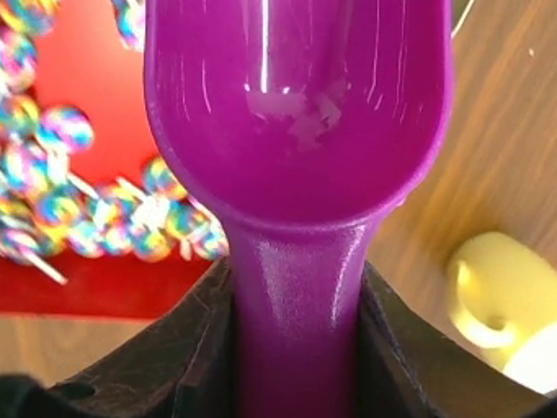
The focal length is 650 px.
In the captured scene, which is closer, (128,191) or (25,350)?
(128,191)

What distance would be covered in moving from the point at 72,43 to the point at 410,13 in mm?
241

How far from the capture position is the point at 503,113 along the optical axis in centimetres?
42.1

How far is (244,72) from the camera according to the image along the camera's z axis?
0.113 metres

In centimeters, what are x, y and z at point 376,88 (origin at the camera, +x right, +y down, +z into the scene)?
(1.7, -2.1, 11.0)

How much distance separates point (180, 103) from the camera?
106 mm

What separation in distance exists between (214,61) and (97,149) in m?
0.254

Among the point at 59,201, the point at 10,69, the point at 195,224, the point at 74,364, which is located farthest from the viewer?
the point at 74,364

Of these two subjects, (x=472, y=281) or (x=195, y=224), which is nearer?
(x=195, y=224)

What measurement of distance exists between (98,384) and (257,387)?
3.6 centimetres

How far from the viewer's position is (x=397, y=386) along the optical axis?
0.077 m

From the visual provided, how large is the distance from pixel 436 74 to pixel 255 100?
0.103 ft

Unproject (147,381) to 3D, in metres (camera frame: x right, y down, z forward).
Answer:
(-0.016, 0.021, 0.080)

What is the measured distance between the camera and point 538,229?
0.507m

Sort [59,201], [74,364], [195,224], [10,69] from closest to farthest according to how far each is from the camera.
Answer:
[10,69]
[59,201]
[195,224]
[74,364]

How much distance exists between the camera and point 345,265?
0.342 ft

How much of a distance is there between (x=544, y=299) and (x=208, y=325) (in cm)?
37.5

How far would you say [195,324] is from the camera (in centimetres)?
10.3

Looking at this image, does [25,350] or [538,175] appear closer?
[25,350]

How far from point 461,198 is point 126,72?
255mm

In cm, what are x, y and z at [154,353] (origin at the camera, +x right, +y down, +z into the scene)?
(-1.7, 2.0, 9.1)

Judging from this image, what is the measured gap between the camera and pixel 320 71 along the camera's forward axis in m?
0.113

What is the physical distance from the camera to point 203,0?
4.22 inches
